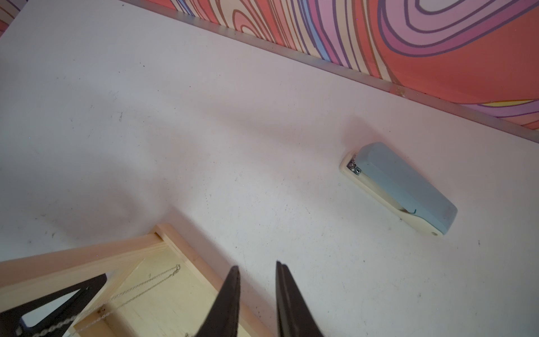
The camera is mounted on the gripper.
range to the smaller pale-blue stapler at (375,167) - 24.1 centimeters
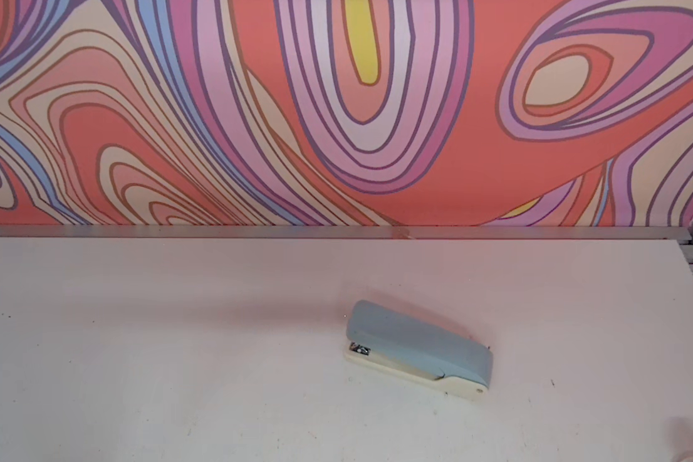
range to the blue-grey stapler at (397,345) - 40.1 centimeters
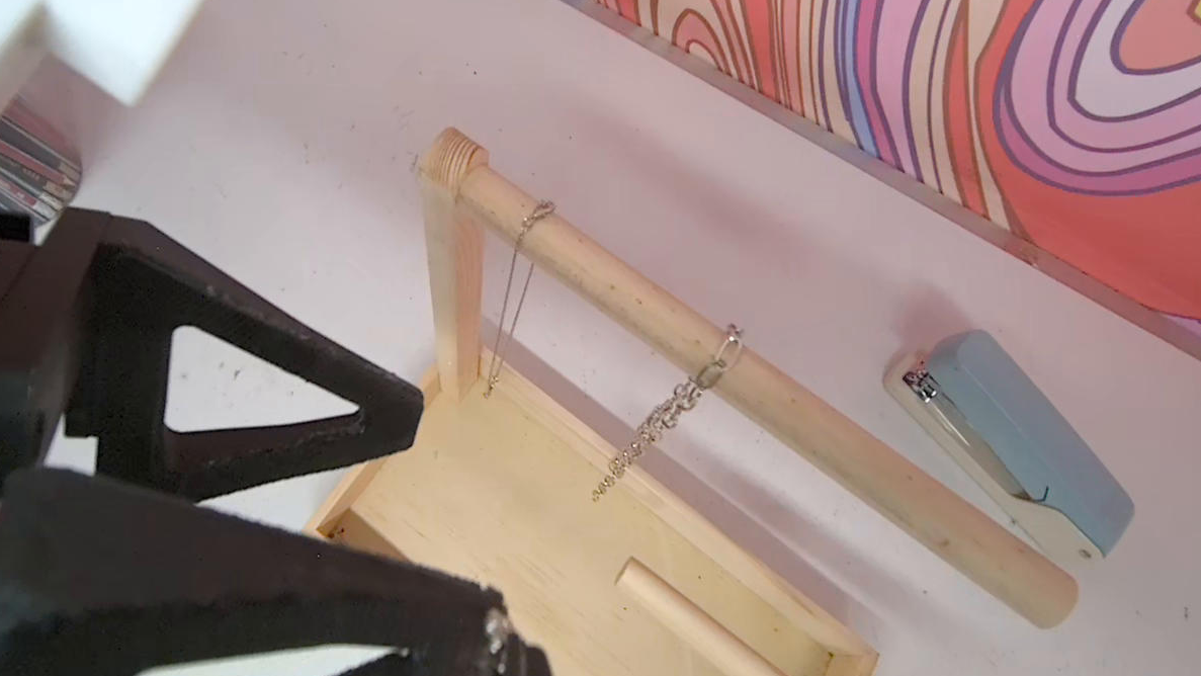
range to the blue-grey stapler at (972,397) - 43.2 centimeters
